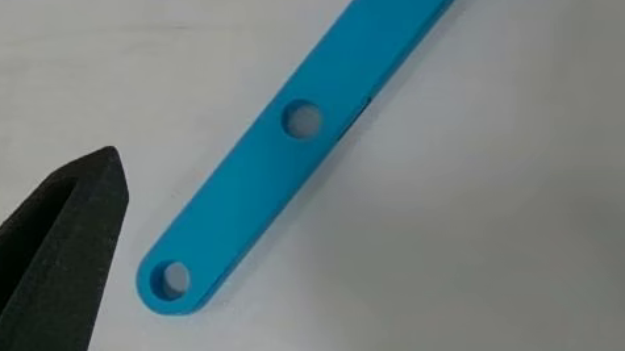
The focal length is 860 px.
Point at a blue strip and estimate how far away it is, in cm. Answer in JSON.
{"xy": [390, 16], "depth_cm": 21.2}
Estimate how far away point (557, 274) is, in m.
0.205
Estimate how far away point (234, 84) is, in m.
0.221
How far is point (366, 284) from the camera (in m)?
0.210
